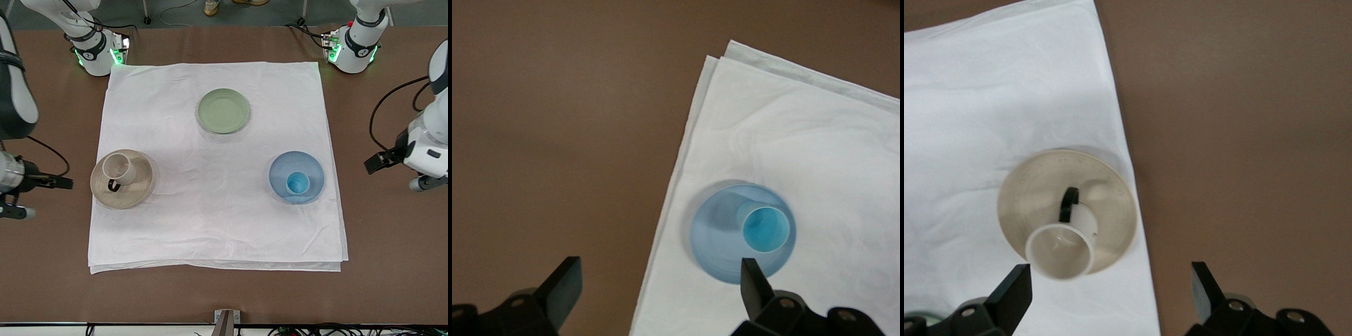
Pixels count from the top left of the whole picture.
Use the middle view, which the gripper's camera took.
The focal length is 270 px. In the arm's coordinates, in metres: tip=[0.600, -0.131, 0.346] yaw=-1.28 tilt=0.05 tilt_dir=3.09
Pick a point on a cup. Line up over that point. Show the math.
Cup: pixel (765, 230)
Where the gripper would land: (676, 178)
Error right in the image ~ 0.158 m
Error up in the image ~ -0.091 m
Image right, in the arm's axes = (cos(yaw), sin(yaw)) = (cos(-1.28), sin(-1.28)) = (0.287, -0.958)
Image up, in the arm's axes = (-sin(yaw), cos(yaw)) = (0.958, 0.287)
Move = error right * image right + error up * image up = 0.158 * (0.287, -0.958) + (-0.091) * (0.958, 0.287) = (-0.042, -0.177) m
Goal = tip + move = (0.600, -0.131) + (-0.042, -0.177) = (0.558, -0.308) m
Length of the move = sqrt((-0.042)**2 + (-0.177)**2) = 0.182 m
Lined up before the move (within 0.02 m)? 0.182 >= 0.02, so no
